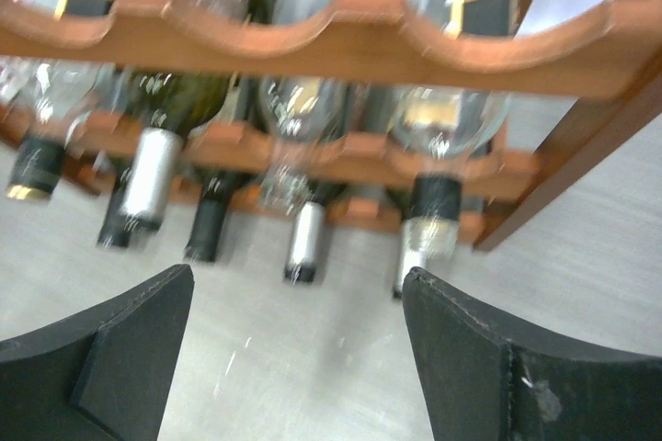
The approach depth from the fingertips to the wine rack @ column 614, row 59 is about 2 in.
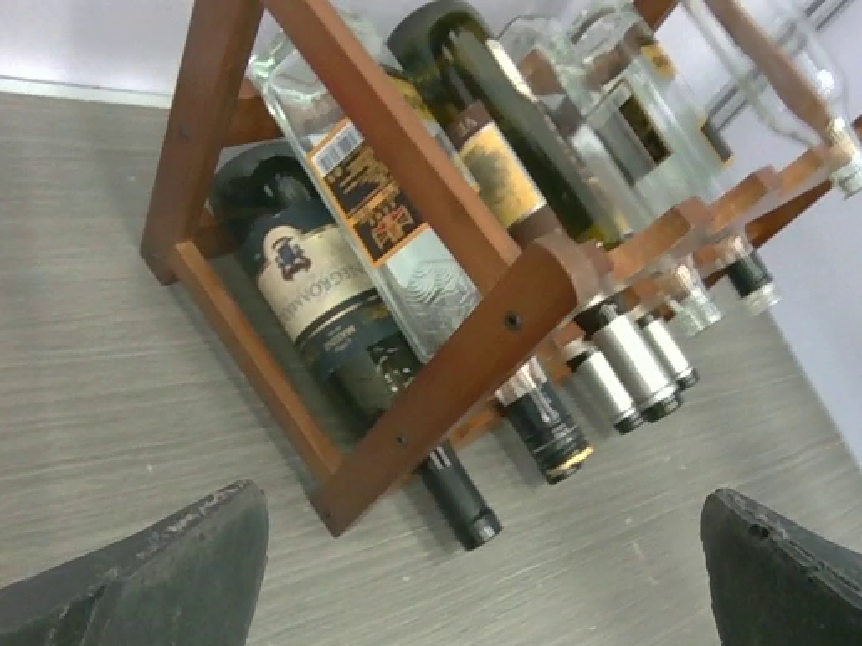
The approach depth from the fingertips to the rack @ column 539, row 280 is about 5 in.
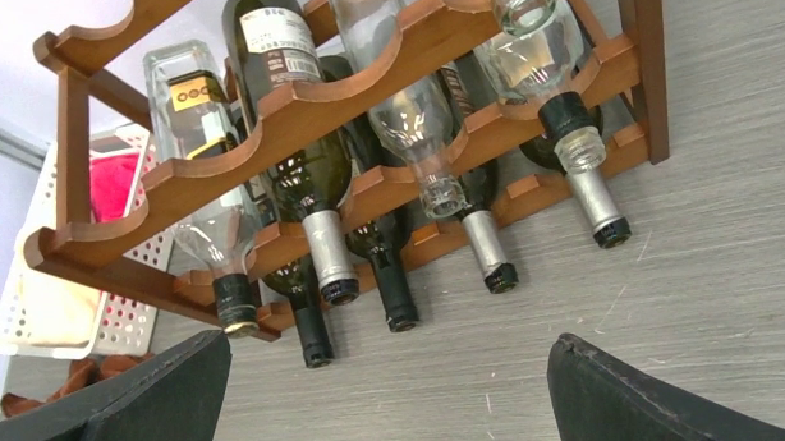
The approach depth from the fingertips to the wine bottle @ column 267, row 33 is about 14 in.
